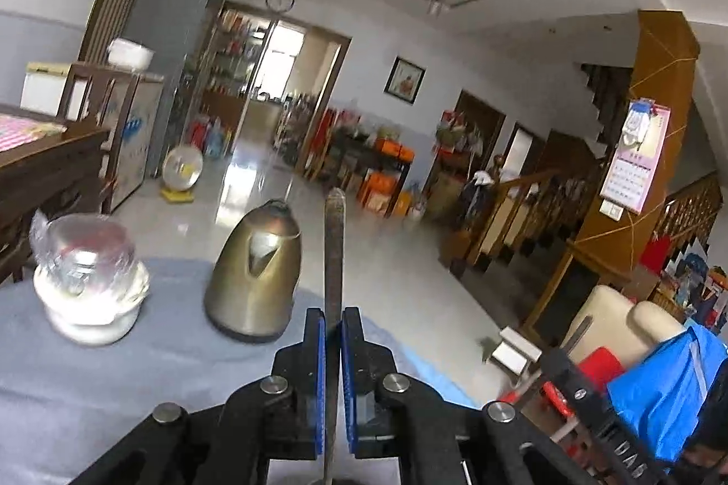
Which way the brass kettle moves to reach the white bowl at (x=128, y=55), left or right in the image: left.
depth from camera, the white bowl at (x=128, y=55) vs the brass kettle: farther
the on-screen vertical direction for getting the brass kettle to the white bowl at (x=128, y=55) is up
